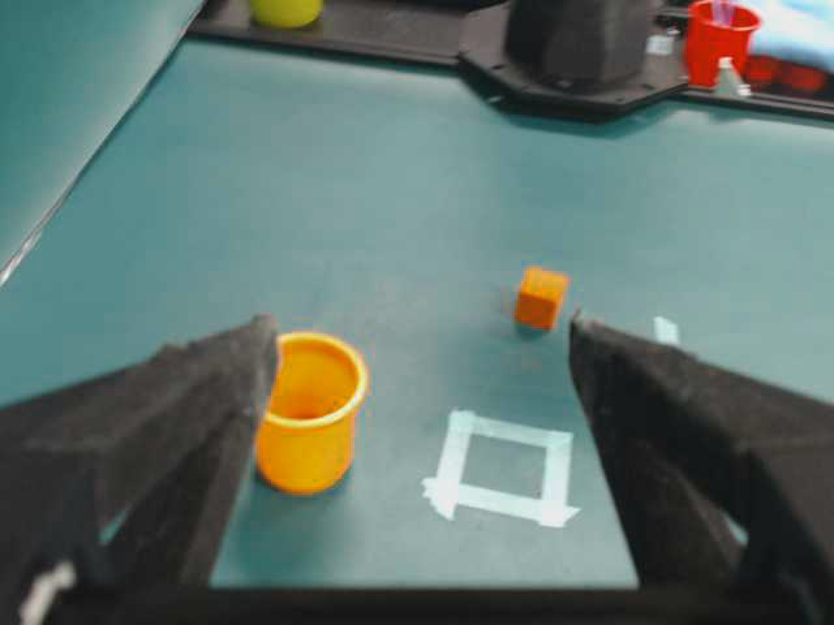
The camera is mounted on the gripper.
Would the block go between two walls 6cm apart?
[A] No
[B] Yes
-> B
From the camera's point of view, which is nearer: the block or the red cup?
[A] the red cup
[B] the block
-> B
